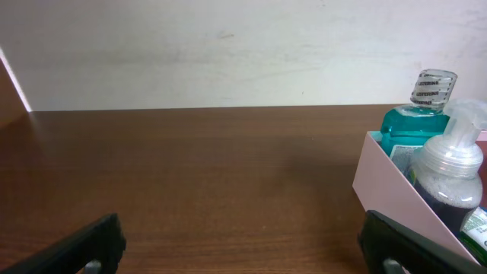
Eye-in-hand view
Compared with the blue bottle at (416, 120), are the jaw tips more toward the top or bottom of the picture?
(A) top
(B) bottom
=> (B)
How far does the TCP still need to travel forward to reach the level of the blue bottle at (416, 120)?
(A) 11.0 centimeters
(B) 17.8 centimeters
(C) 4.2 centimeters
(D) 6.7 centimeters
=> (B)
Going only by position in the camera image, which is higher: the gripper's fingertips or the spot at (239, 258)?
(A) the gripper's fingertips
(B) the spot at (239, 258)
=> (A)
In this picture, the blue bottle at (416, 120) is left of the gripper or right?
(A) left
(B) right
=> (B)
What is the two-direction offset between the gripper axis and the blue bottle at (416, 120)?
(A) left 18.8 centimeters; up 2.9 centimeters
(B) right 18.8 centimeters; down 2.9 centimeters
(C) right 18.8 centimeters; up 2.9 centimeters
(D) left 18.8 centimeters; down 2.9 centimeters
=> (B)
